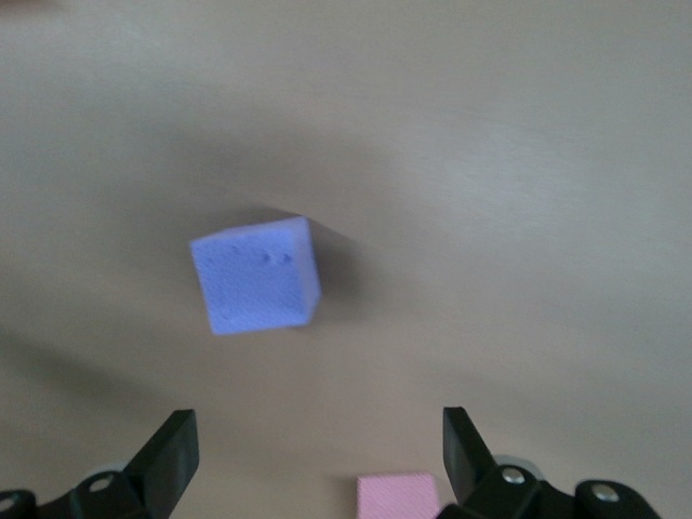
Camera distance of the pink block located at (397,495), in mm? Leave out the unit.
317
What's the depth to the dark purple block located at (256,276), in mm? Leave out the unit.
240
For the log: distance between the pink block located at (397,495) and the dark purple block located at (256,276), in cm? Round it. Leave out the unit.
21
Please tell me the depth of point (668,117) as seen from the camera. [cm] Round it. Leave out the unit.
26
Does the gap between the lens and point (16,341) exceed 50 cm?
no
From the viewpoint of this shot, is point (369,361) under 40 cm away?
yes
